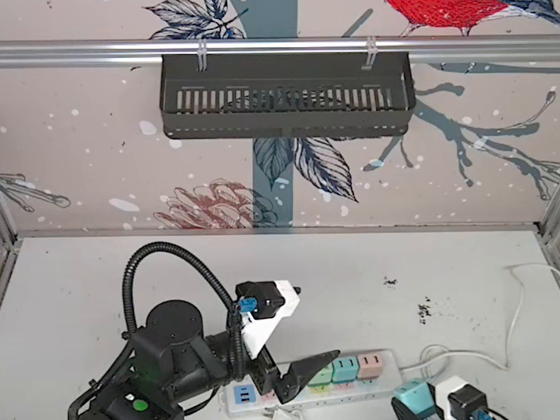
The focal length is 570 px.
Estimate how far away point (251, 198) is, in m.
1.23
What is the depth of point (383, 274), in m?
1.16
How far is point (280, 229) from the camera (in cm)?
127.4
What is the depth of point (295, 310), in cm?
60.5
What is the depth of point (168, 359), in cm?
56.0
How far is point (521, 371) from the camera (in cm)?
99.5
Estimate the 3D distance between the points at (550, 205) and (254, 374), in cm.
88.5
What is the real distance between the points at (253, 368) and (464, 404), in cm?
22.7
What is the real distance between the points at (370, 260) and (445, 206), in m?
0.21
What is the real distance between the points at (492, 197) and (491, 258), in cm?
13.5
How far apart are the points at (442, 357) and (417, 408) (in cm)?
33.3
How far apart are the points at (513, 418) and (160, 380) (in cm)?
66.6
